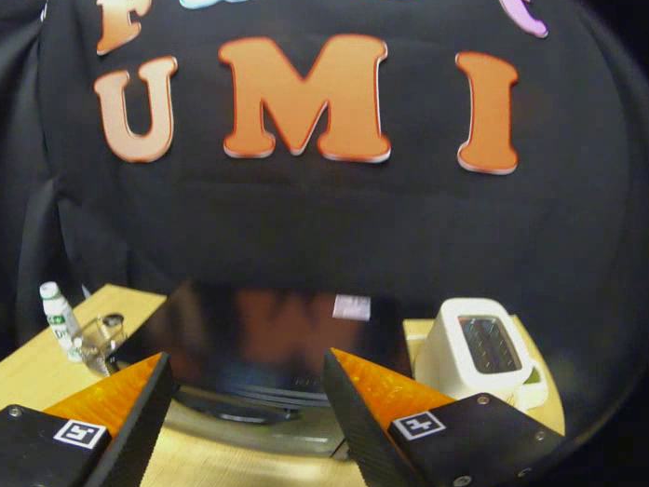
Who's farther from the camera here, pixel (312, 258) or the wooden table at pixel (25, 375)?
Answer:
pixel (312, 258)
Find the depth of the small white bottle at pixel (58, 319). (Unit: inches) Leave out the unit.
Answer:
12.8
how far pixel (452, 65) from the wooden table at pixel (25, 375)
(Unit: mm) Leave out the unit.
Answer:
1047
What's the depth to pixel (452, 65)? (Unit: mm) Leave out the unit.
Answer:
475
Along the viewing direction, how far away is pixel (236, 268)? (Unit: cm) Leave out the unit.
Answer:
70.0
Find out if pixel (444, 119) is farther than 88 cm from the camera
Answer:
nope
